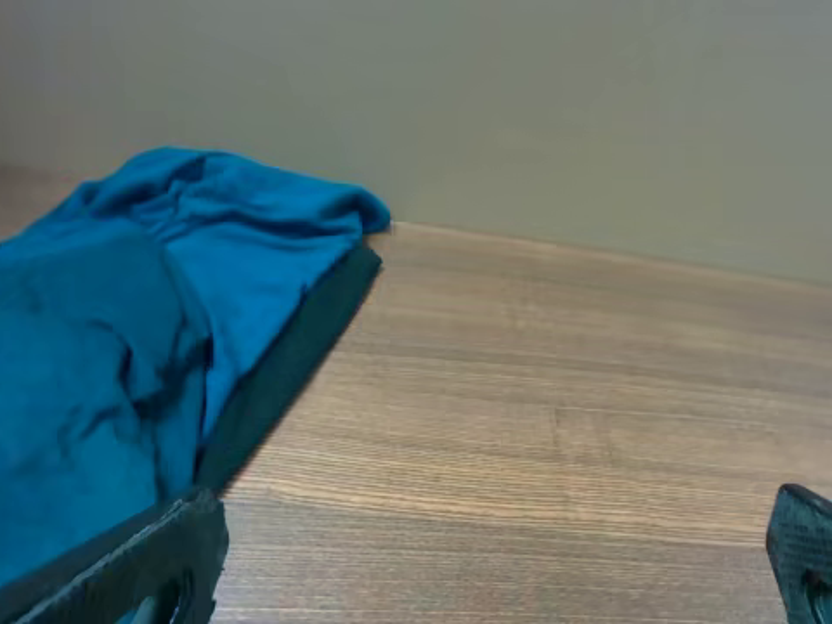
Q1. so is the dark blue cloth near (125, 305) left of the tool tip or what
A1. yes

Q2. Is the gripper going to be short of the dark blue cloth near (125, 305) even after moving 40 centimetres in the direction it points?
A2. no

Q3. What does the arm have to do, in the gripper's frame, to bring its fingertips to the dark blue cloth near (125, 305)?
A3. left 22.6 centimetres / down 7.1 centimetres / forward 23.1 centimetres

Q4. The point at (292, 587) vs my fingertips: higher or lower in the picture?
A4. lower

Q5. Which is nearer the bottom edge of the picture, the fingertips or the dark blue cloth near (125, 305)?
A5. the fingertips

